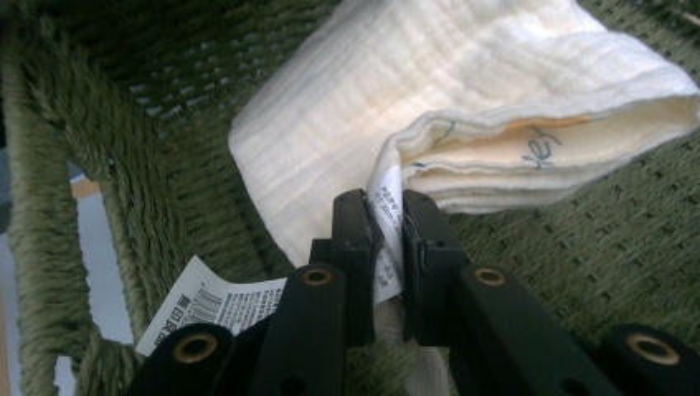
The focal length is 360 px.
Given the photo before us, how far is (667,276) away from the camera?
0.181 metres

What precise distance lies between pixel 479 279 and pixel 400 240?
0.025 m

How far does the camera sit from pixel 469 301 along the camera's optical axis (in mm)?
65

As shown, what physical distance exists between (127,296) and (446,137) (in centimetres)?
13.0

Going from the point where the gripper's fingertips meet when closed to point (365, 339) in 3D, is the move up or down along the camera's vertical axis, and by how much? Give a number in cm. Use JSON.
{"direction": "down", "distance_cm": 2.4}

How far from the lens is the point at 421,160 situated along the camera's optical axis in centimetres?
11.6

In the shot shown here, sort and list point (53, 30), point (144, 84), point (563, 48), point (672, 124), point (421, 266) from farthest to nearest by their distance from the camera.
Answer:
1. point (144, 84)
2. point (53, 30)
3. point (563, 48)
4. point (672, 124)
5. point (421, 266)

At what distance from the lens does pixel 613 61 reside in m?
0.111

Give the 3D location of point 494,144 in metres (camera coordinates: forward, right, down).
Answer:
(0.119, 0.048, -0.018)

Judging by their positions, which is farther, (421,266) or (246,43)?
(246,43)

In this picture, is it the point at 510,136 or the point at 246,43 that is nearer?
the point at 510,136

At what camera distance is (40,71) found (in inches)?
5.73

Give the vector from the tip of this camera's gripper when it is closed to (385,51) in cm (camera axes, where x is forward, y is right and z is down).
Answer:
(4.9, 0.7, -7.2)

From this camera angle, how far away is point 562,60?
124 millimetres

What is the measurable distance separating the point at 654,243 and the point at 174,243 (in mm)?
257

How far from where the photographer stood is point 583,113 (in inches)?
4.10

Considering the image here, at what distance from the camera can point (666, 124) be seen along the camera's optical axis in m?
0.102

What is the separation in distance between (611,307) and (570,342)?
163mm

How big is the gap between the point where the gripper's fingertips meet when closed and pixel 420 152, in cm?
2.5

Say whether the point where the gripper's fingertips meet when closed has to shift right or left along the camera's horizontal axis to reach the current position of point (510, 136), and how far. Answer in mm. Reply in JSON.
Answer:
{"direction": "right", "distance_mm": 45}

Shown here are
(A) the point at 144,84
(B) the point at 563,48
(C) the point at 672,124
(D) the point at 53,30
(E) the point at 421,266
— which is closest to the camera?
(E) the point at 421,266

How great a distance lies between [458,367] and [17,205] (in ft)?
0.402

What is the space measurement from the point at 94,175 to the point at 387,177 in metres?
0.133

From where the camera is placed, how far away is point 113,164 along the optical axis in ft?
0.550

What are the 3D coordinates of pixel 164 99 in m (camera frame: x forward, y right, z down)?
(0.244, -0.127, -0.067)

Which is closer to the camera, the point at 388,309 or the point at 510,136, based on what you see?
the point at 388,309

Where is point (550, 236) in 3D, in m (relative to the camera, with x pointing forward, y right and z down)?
(0.197, 0.111, 0.022)
